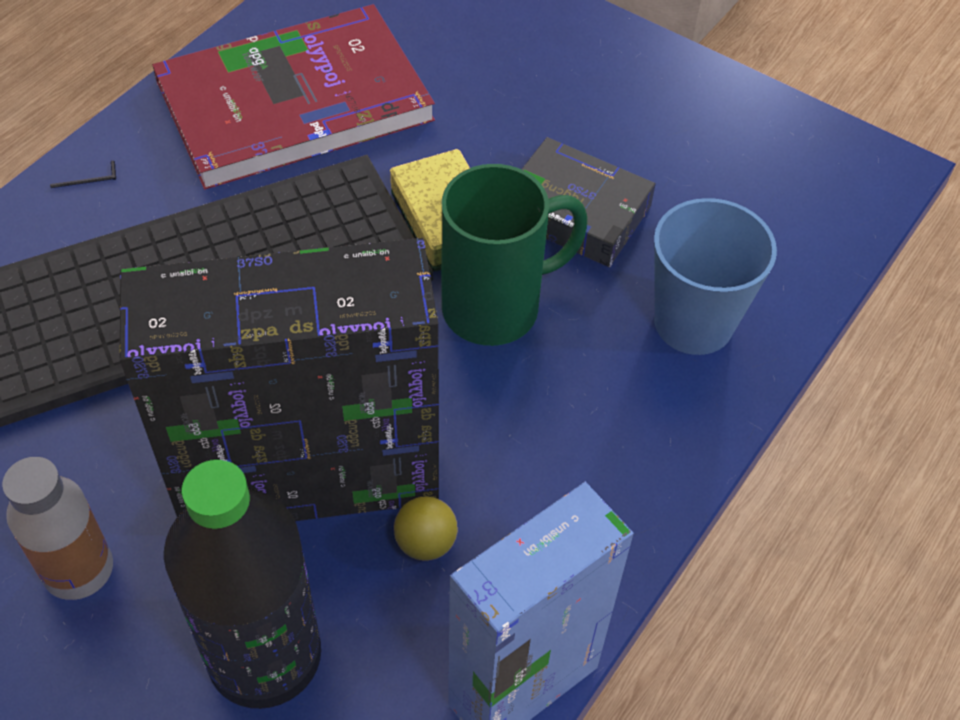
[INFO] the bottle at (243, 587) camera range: 617 millimeters
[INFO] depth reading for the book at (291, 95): 1009 millimeters
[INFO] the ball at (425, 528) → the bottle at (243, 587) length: 170 millimeters
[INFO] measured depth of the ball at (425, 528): 765 millimeters
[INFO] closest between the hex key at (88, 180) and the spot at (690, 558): the spot at (690, 558)
